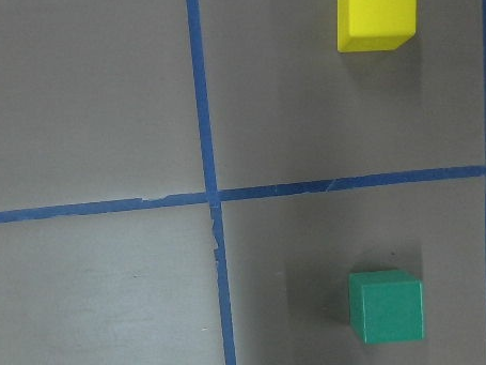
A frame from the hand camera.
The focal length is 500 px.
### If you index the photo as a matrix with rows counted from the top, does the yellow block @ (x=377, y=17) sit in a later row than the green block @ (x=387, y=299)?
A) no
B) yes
A) no

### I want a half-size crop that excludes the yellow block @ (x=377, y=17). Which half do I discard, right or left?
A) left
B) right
B) right

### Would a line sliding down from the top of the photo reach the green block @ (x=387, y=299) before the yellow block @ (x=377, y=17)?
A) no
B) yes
A) no

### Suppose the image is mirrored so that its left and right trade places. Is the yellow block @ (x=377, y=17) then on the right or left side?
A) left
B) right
A) left

